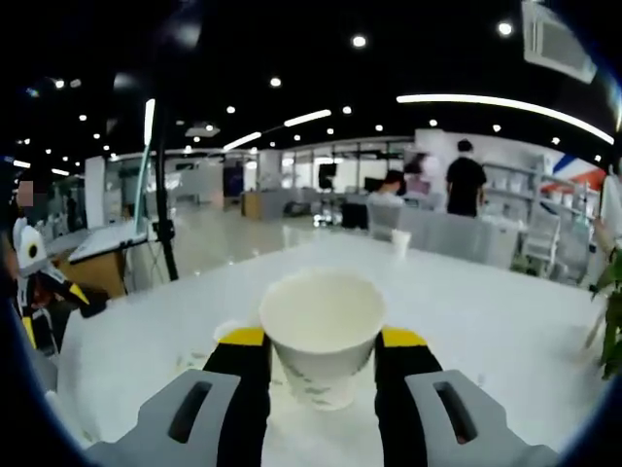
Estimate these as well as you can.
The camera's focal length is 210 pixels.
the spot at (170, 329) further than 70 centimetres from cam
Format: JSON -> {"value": false}
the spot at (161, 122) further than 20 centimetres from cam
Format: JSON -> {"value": true}
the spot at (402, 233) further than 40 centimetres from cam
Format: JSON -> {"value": true}
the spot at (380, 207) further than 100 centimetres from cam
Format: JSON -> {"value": true}
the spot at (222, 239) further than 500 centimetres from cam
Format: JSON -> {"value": false}
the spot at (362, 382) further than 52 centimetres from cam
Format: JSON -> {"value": false}
